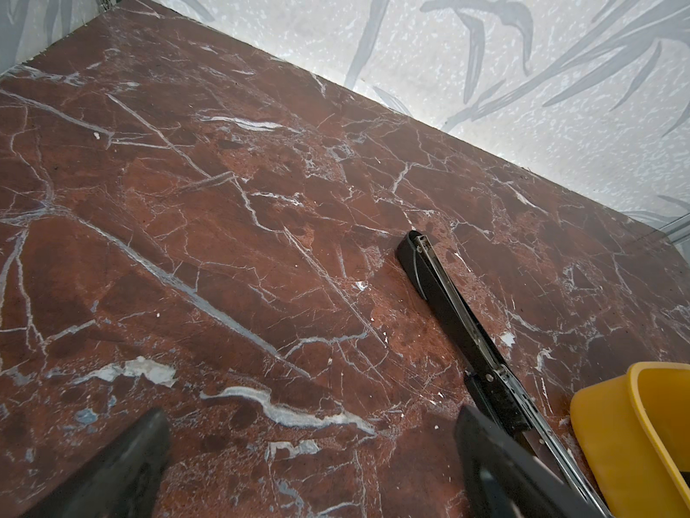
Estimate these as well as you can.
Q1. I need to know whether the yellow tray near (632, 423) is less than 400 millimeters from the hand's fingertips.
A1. Yep.

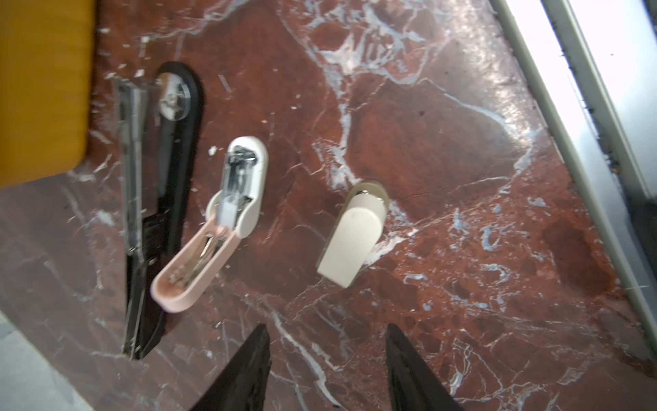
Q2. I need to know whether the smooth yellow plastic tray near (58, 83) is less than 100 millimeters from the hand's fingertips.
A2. Nope.

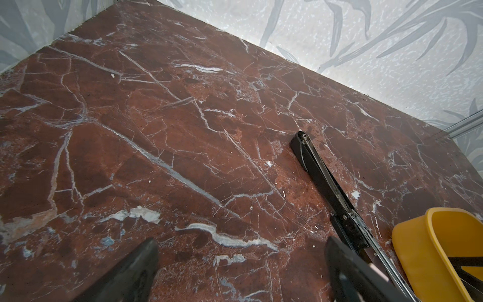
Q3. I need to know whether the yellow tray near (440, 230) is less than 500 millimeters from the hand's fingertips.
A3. Yep.

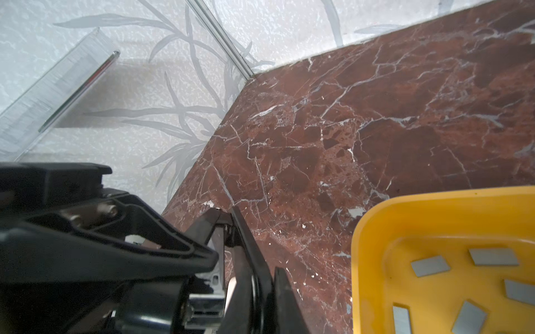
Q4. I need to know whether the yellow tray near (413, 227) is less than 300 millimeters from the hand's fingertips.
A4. Yep.

